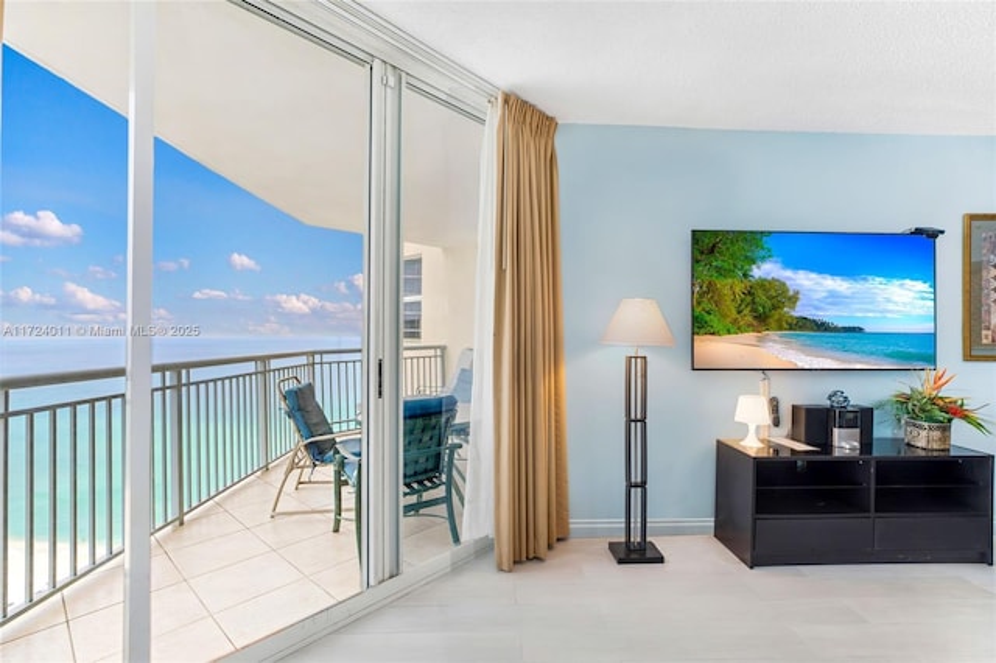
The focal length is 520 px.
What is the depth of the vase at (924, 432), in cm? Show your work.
Edge pixels: (903, 433), (951, 438)
Actual size: about 26.9 cm
Size in pixels = sqrt((951 - 903)^2 + (438 - 433)^2) = 48 px
Depth = focal length * actual size / size in pixels = 520 * 26.9 / 48 = 291.4 cm
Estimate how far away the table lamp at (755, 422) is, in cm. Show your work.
Edge pixels: (752, 394), (752, 448)
Actual size: about 29.7 cm
Size in pixels = 448 - 394 = 54 px
Depth = focal length * actual size / size in pixels = 520 * 29.7 / 54 = 286.0 cm
